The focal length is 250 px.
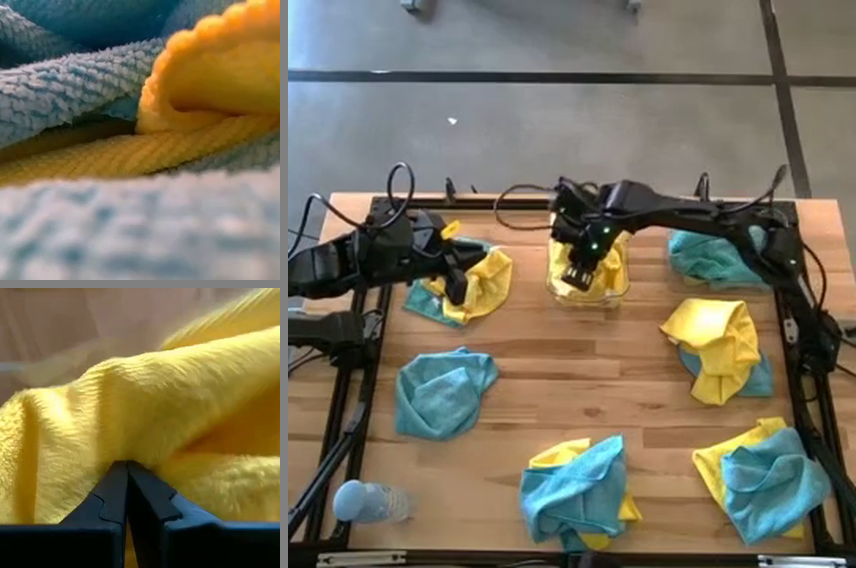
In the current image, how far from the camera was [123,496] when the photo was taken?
0.073 meters

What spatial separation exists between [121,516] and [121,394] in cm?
4.9

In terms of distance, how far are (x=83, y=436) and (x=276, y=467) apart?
0.070m

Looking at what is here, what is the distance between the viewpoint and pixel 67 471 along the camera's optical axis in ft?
0.306

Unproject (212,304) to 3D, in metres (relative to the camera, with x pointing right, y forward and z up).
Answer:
(0.051, 0.190, 0.088)

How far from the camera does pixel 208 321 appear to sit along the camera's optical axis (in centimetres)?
11.1

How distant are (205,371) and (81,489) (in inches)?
2.50

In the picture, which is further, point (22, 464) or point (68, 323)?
point (68, 323)

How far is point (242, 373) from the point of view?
3.90 inches

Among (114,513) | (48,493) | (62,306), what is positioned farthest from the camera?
(62,306)

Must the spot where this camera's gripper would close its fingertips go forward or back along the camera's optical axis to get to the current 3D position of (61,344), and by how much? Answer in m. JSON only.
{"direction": "forward", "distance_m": 0.079}

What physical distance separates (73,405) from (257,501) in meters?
0.075

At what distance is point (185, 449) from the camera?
0.104 meters

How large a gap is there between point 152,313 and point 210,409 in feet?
0.397

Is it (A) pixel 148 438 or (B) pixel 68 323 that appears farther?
(B) pixel 68 323

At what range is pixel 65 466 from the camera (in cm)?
9.3

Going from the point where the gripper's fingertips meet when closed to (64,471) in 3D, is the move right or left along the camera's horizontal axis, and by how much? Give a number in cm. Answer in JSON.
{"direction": "left", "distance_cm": 2.4}

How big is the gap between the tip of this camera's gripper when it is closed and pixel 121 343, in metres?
0.115

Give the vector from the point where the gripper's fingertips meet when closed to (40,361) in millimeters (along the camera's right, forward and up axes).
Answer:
(-73, 79, 71)

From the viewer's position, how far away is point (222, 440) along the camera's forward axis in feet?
0.353

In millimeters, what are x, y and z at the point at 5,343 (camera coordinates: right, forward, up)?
(-107, 188, 67)

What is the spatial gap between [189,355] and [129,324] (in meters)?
0.107

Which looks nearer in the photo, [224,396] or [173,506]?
[173,506]

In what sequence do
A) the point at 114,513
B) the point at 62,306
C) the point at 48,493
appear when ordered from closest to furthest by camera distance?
the point at 114,513 < the point at 48,493 < the point at 62,306

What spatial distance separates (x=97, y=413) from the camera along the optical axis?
9.9 centimetres

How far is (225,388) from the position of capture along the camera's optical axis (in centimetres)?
9.8

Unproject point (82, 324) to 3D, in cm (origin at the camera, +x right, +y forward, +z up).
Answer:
(-4.4, 18.9, 7.9)
